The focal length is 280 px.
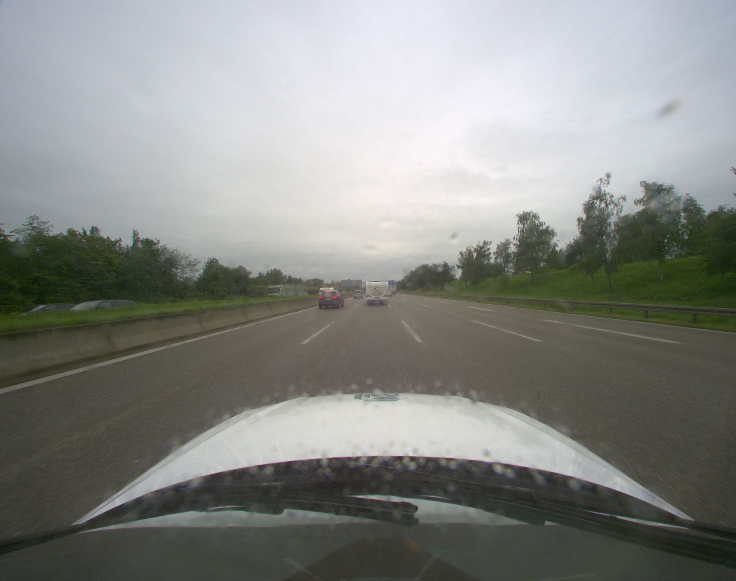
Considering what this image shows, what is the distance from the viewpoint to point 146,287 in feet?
154

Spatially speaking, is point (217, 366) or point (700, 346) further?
point (700, 346)

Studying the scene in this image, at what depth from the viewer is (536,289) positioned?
42695 mm

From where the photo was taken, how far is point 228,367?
5654 millimetres

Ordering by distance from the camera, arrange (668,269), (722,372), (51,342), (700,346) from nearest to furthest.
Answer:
(722,372) → (51,342) → (700,346) → (668,269)

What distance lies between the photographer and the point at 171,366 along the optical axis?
5.69 metres

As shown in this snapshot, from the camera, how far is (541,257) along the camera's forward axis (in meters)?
41.0

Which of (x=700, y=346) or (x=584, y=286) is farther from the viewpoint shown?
(x=584, y=286)

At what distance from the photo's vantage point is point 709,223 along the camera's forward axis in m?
23.1

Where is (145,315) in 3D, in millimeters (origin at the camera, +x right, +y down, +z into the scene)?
(-6782, 771, 8218)

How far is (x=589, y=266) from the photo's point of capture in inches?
1133

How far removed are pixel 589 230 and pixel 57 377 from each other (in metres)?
36.6

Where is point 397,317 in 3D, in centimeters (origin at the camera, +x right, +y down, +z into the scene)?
(136, 162, 1562)

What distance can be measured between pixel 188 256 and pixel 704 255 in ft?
225

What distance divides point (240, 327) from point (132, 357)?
5396mm

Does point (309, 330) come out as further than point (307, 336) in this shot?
Yes

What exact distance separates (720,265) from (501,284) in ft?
133

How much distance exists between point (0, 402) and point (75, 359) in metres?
2.34

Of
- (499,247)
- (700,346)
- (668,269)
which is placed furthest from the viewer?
(499,247)

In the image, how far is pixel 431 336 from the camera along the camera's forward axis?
9.25 metres

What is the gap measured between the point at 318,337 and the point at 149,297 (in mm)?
49544

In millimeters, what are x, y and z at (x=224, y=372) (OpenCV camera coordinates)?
(-2855, 1586, 5291)

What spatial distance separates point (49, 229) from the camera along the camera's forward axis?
108 ft
